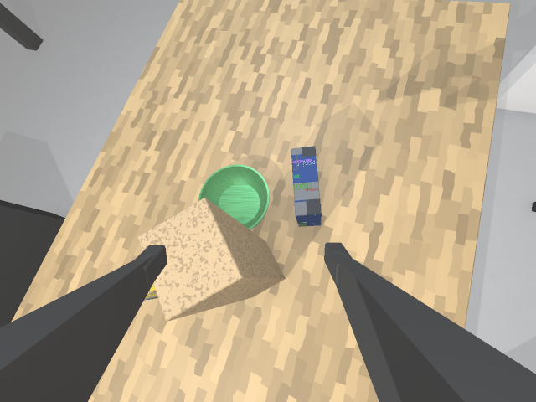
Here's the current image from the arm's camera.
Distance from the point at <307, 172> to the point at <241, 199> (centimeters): 14.3cm
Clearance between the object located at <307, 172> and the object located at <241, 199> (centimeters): 4.3cm
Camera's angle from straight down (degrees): 20°
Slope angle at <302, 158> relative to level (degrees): 0°
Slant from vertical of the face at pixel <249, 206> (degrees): 90°
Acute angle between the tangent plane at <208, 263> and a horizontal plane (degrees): 0°
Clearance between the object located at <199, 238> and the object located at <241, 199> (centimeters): 2.1cm
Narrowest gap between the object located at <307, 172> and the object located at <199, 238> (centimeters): 6.1cm
